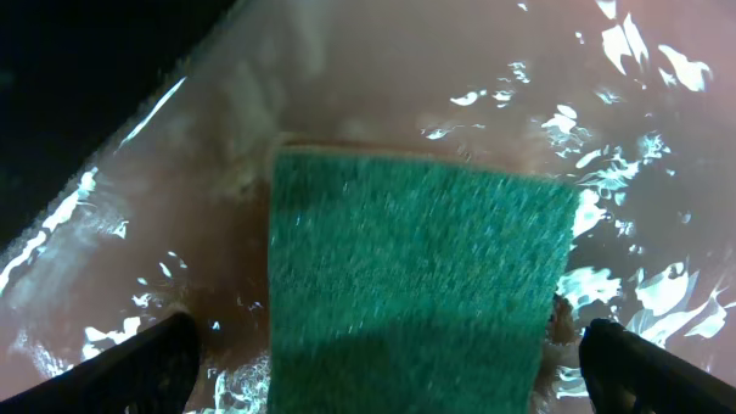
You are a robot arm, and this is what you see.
The green sponge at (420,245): lateral and vertical shift needed to align the TCP, in cm?
0.8 right, then 2.2 up
